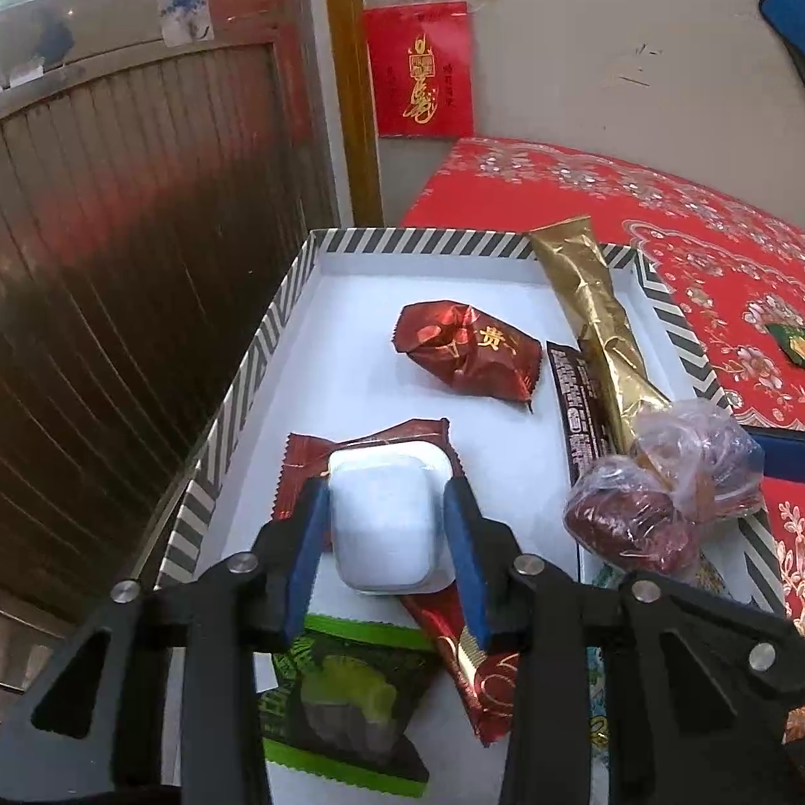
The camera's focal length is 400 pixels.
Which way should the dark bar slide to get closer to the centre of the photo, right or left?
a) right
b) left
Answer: b)
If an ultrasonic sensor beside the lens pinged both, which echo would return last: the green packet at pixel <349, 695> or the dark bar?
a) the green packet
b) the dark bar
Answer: b)
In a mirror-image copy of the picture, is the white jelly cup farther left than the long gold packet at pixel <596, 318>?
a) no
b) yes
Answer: a)
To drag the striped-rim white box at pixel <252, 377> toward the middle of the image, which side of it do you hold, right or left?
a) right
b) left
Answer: a)
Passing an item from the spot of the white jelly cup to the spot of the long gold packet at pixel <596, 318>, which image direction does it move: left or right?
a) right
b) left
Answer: a)
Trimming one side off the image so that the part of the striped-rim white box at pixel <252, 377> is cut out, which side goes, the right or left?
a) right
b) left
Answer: b)
